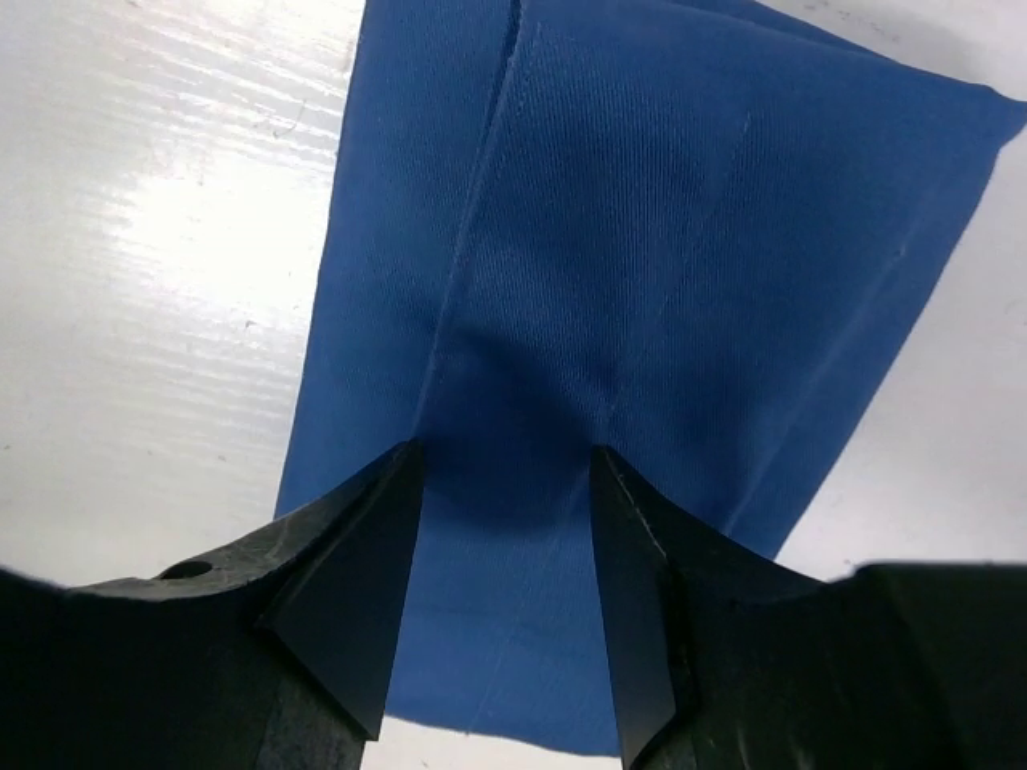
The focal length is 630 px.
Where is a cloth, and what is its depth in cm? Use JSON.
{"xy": [653, 228], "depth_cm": 13.4}
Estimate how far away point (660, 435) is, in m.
0.155
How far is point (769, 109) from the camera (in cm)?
12.4
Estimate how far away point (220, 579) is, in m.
0.071
